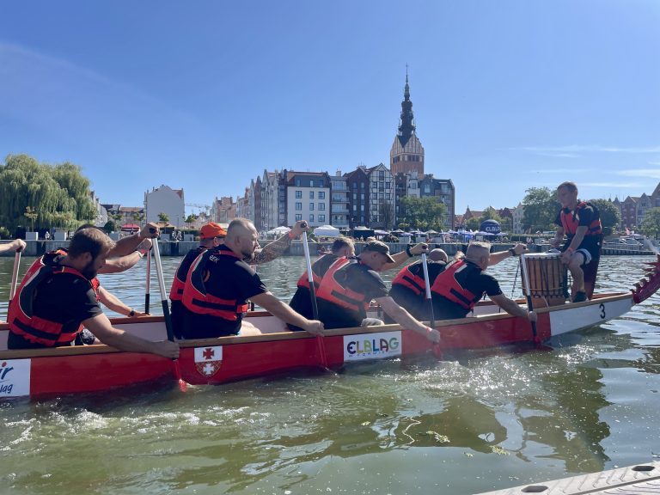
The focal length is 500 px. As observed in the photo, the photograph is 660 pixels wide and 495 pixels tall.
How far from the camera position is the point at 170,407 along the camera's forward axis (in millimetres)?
4875

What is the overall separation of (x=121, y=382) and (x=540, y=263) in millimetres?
6817

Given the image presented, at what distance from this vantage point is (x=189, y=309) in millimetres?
5496

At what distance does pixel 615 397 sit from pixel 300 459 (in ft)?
12.3

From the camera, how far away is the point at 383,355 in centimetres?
657

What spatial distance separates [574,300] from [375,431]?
248 inches

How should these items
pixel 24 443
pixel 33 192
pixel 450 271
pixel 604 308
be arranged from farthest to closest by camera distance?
pixel 33 192 → pixel 604 308 → pixel 450 271 → pixel 24 443

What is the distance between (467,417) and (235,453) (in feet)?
7.33

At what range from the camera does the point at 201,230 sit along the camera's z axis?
7215 millimetres

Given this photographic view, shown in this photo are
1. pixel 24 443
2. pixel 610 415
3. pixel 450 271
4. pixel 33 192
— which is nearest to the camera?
pixel 24 443

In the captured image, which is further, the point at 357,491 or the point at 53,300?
the point at 53,300

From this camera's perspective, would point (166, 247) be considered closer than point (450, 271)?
No

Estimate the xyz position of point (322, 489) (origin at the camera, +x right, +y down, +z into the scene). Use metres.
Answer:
(-0.05, 1.65, 3.42)

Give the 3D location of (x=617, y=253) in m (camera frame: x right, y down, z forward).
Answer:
(30.87, 0.69, 53.66)

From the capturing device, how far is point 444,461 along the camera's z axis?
3865mm

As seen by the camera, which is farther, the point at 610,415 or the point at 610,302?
the point at 610,302

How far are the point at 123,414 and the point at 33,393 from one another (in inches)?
36.3

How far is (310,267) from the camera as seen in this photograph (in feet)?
21.8

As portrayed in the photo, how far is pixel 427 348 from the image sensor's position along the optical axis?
6.93m

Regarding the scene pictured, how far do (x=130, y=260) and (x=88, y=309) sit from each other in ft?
5.51

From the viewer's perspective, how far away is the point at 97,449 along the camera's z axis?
13.1 ft

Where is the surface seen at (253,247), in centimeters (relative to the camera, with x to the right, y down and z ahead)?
(-84, 0, 545)

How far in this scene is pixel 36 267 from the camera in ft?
15.5
